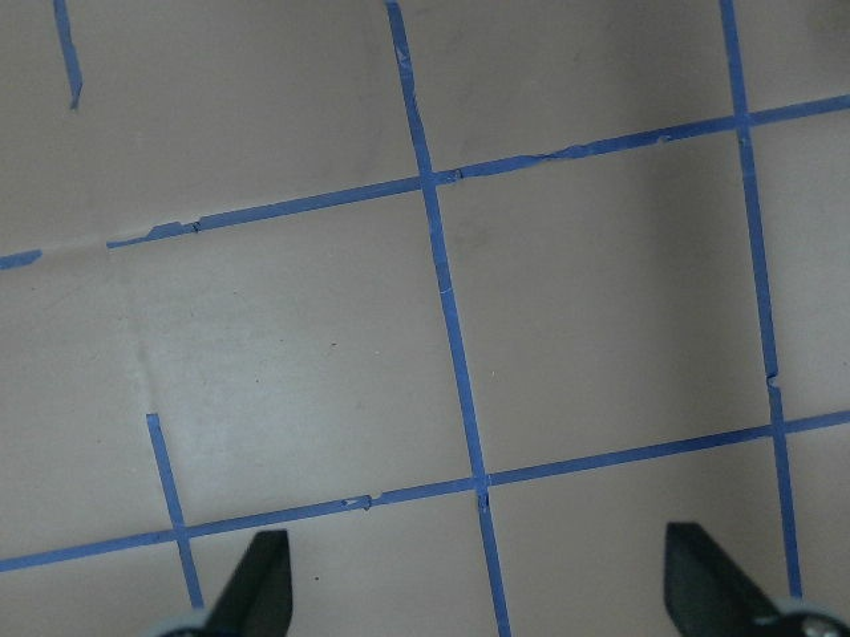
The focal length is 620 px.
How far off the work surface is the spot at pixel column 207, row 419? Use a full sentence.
The spot at pixel column 207, row 419 is 0 millimetres above the work surface.
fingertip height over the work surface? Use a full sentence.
The fingertips are 323 millimetres off the work surface.
